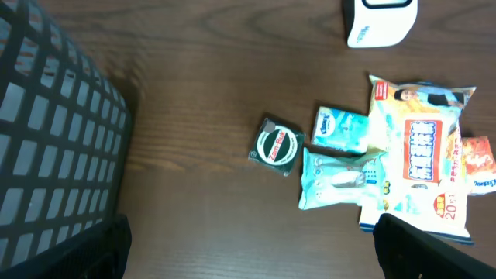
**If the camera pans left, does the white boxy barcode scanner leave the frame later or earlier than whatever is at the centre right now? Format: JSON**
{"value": "earlier"}

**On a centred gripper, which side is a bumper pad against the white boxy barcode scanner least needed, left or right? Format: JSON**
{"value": "left"}

